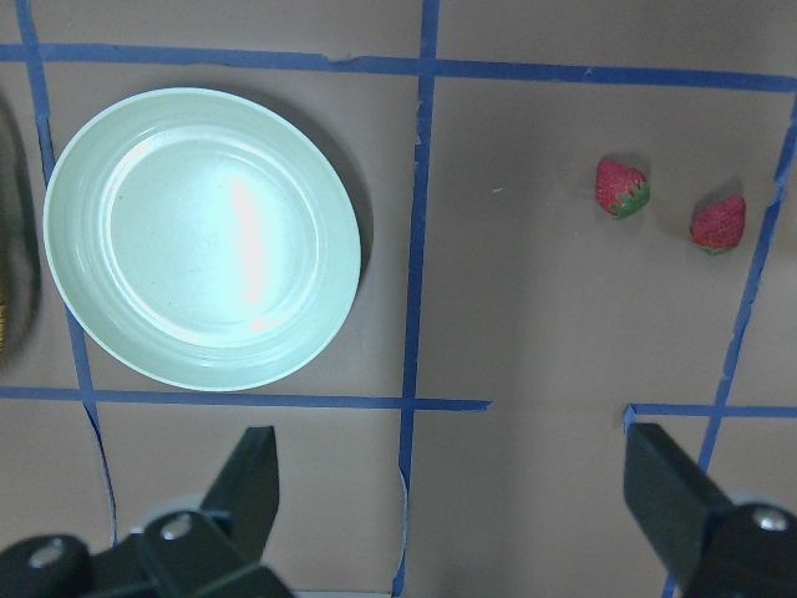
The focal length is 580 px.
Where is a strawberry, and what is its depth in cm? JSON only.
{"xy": [620, 186], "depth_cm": 35.8}
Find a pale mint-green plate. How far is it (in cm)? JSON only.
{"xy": [203, 239], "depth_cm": 38.6}
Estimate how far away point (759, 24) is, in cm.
35.1
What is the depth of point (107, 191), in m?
0.370
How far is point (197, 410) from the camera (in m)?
0.439
